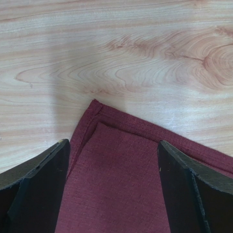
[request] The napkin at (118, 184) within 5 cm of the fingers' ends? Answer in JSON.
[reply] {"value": false}
